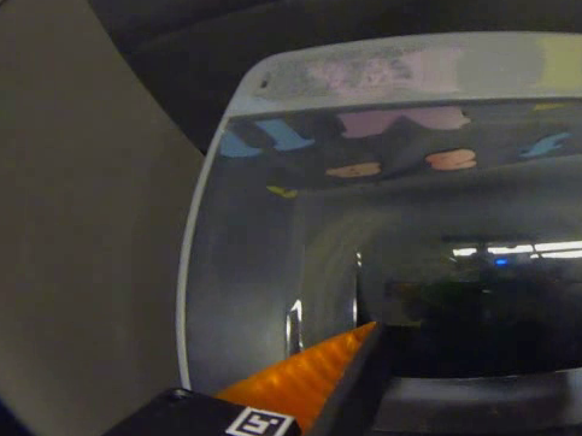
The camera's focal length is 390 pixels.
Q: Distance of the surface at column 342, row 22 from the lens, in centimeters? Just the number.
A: 60.4
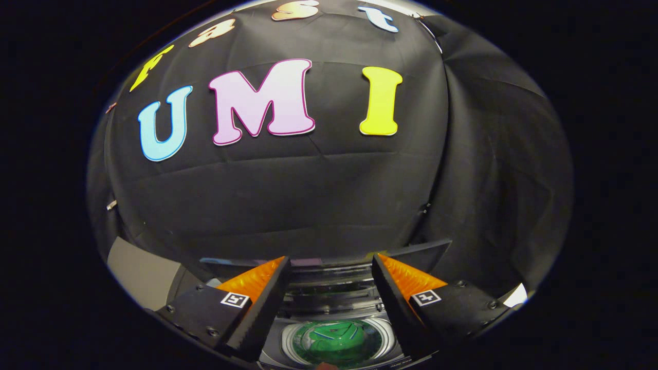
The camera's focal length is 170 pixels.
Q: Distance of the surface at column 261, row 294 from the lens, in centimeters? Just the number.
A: 7.9
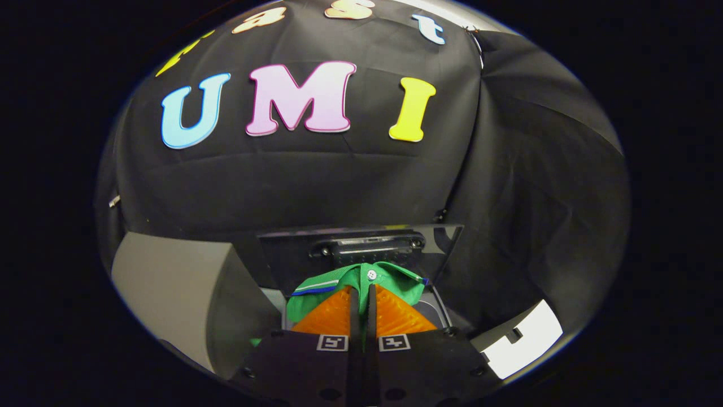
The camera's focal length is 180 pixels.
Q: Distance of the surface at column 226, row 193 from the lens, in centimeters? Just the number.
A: 55.9
